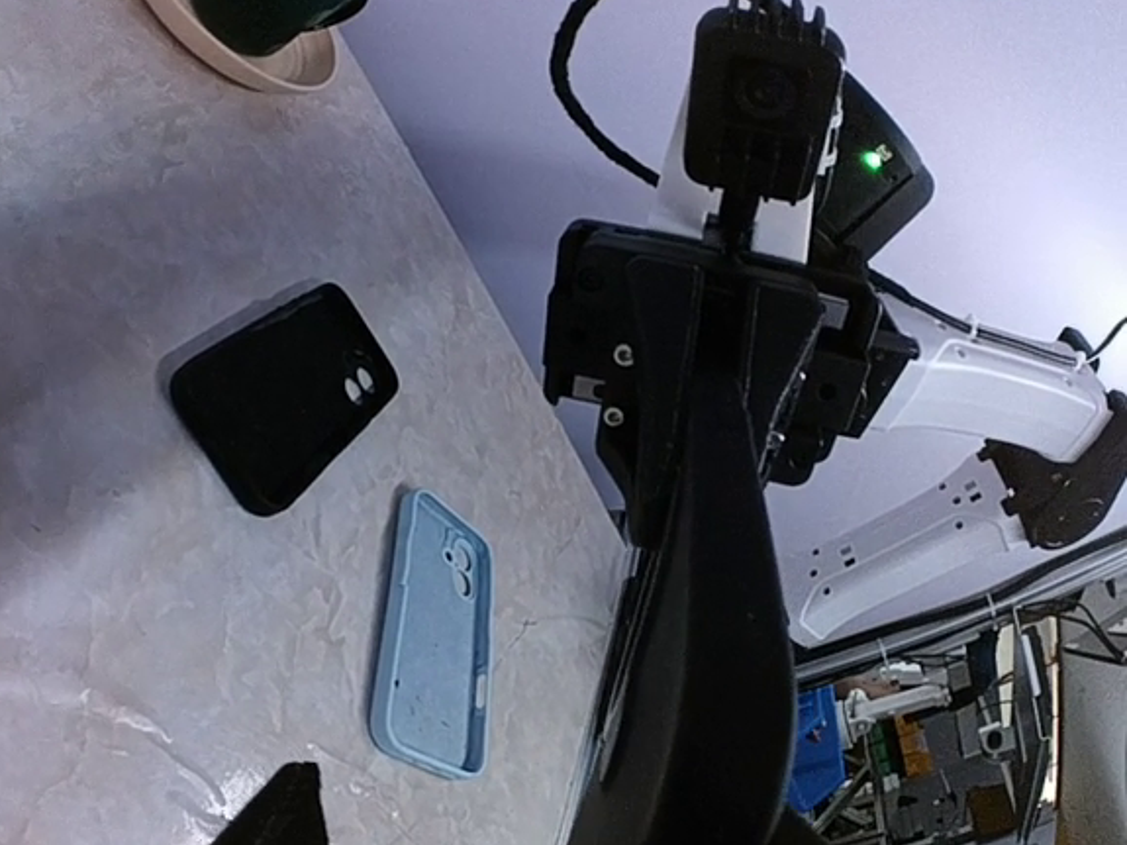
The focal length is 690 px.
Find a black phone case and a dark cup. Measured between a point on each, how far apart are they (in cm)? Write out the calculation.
Black phone case: pixel (267, 400), depth ~ 30.8 cm
Dark cup: pixel (253, 16), depth ~ 34.9 cm
Gap in the image plane ~ 24.7 cm
Depth gap = 34.9 - 30.8 = 4.1 cm
Straight-line distance = sqrt(gap in the image plane**2 + depth gap**2) = sqrt(24.7**2 + 4.1**2) = 25.0 cm
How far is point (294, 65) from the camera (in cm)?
43.0
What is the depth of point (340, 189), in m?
0.446
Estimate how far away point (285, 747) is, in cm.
24.6
